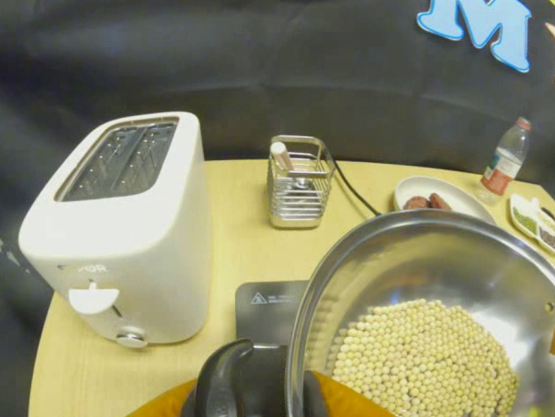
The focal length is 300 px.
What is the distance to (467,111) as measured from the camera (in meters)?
0.523

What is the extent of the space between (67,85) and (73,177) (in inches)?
11.97

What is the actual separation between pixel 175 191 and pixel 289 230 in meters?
0.236

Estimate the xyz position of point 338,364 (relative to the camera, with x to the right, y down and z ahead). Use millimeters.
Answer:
(45, 119, 173)

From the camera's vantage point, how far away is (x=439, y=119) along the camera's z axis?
535 mm

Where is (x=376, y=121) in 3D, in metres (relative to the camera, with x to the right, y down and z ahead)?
(0.193, -0.195, 0.529)

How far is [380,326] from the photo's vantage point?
204 mm

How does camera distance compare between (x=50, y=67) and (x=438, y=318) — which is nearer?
(x=438, y=318)

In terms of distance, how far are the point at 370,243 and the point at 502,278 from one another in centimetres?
15.8

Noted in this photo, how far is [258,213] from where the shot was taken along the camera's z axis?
0.431 meters

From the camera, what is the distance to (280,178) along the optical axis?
14.40 inches

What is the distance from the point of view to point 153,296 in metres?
0.192

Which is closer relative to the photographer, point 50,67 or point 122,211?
point 122,211

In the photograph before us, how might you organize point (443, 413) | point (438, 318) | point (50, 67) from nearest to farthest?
point (443, 413), point (438, 318), point (50, 67)

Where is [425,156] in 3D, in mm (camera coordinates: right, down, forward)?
(338, -143, 603)

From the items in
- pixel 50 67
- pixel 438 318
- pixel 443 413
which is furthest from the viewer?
pixel 50 67

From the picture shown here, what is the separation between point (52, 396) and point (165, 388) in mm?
138

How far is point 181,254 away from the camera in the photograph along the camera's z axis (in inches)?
7.80

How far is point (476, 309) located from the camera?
22.1cm

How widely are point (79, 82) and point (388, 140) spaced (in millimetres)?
583

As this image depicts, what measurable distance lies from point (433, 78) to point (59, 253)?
2.094 feet

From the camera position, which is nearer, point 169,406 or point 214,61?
point 169,406

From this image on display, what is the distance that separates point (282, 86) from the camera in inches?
17.98
